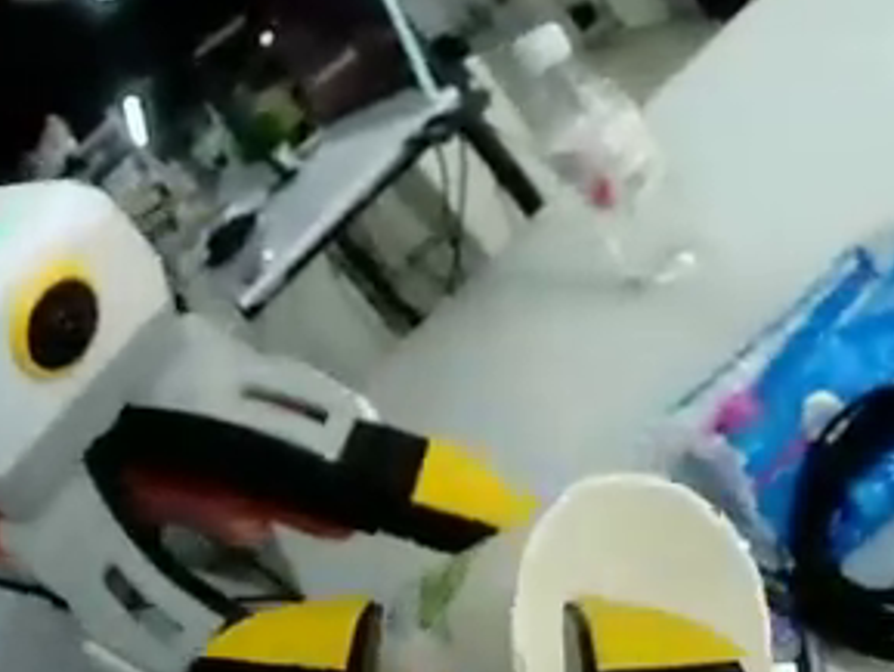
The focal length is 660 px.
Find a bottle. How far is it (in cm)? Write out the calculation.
Location: (592, 134)
Edges: (560, 177), (647, 130)
Size in pixels = √((647 − 560)² + (177 − 130)²) = 99 px
True size ≈ 6.0 cm
Depth = focal length × true size ÷ size in pixels = 660 × 6.0 ÷ 99 = 40.0 cm
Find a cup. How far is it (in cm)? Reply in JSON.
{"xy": [474, 654], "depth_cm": 10.3}
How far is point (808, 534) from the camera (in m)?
0.189
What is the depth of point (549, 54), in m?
0.358
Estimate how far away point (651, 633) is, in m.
0.089
